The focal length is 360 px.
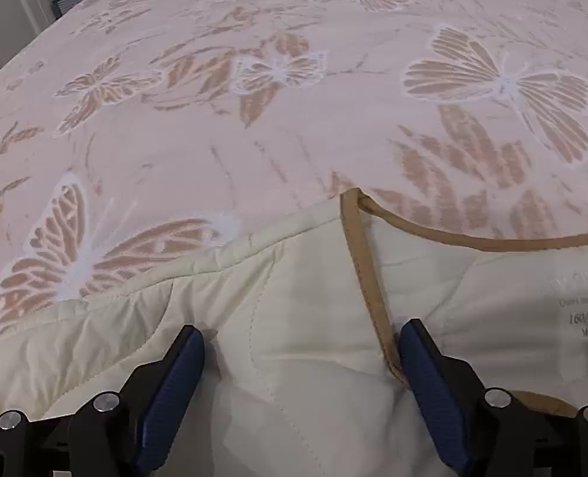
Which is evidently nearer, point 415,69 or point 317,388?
point 317,388

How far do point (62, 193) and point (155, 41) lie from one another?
7.97 inches

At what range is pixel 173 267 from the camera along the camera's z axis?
0.442 ft

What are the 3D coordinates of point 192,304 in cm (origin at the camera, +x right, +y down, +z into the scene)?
(-3.6, 2.4, 12.4)

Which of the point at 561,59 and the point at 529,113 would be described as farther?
the point at 561,59

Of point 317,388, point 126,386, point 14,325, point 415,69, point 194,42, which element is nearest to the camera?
point 126,386

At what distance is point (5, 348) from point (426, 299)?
17.4 cm

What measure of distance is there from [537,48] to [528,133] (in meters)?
0.137

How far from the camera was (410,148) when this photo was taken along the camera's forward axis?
16.7cm

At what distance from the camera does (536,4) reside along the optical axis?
0.291 meters

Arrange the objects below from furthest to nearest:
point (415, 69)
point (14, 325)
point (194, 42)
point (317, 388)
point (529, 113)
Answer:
point (194, 42) > point (415, 69) > point (529, 113) > point (14, 325) > point (317, 388)

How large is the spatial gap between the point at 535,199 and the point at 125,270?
0.187 metres

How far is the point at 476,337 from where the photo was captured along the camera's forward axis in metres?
0.111

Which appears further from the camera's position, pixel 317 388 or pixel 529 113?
pixel 529 113

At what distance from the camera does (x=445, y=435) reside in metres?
0.071

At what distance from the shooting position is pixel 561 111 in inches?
6.84

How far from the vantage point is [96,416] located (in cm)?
6.6

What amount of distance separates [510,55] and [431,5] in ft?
0.368

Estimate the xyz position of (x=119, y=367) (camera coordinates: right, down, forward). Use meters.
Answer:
(-0.061, 0.045, 0.110)

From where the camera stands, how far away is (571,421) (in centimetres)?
6.0

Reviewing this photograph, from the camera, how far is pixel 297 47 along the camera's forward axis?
0.796ft

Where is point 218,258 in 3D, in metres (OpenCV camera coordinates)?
(-0.028, 0.007, 0.133)

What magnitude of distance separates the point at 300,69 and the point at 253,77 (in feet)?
0.105
